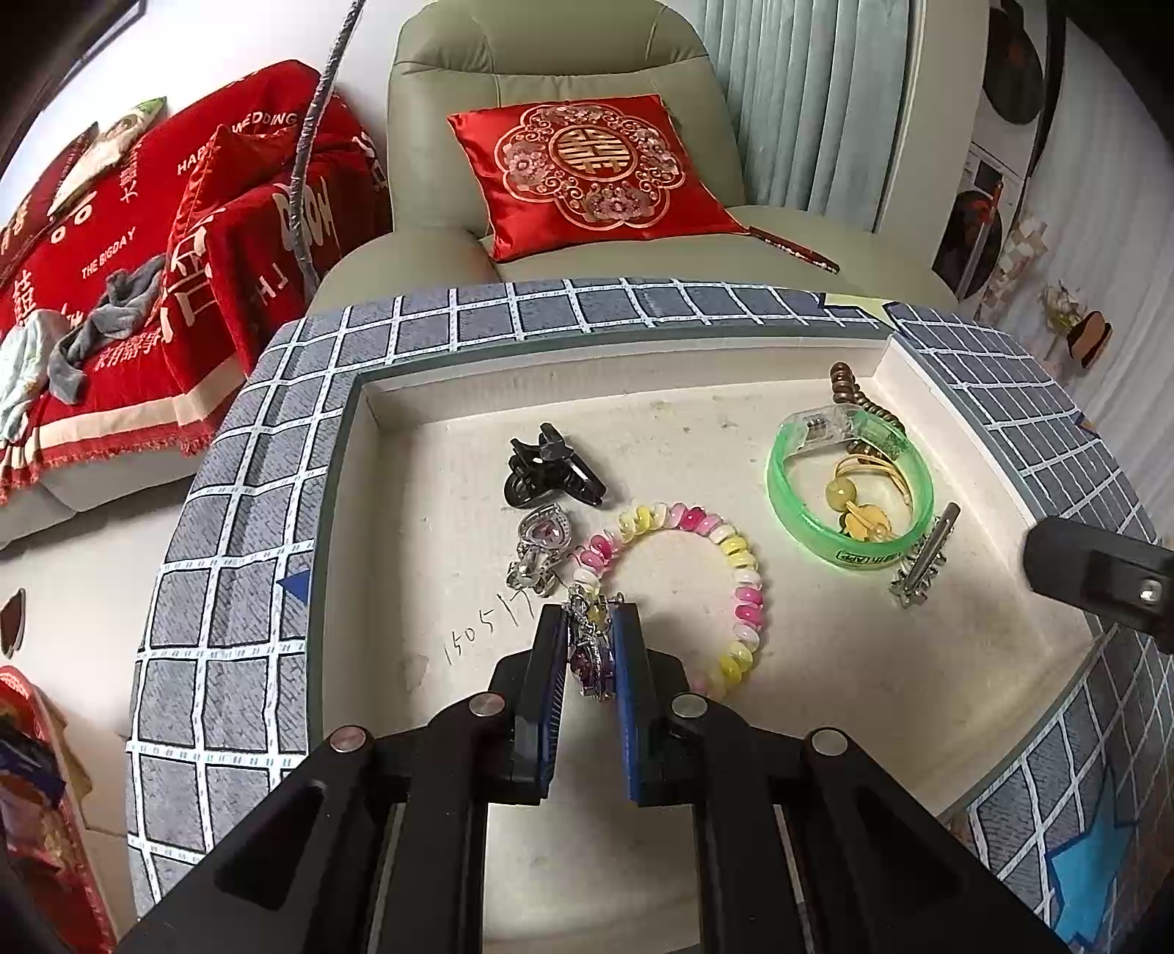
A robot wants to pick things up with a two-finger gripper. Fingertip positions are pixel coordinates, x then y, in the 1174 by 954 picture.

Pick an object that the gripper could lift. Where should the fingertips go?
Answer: [[485, 510], [597, 456]]

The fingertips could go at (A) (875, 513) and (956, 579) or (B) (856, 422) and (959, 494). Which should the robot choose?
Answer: A

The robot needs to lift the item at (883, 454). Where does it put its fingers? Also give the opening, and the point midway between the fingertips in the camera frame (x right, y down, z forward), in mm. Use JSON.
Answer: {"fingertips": [[847, 480], [975, 514]], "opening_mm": 81, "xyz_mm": [149, -2, 168]}

